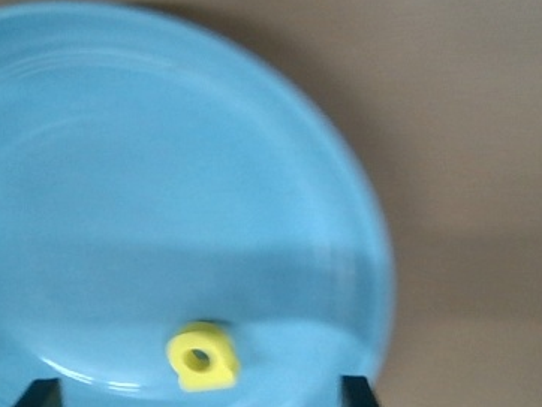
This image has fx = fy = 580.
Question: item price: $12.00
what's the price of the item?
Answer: $12.00

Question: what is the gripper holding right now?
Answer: it doesn't look like it's holding anything, the fingers are open and apart.

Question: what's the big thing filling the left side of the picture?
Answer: it's a round blue plate.

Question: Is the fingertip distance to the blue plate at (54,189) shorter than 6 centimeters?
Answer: No.

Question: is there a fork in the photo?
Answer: no, there isn't

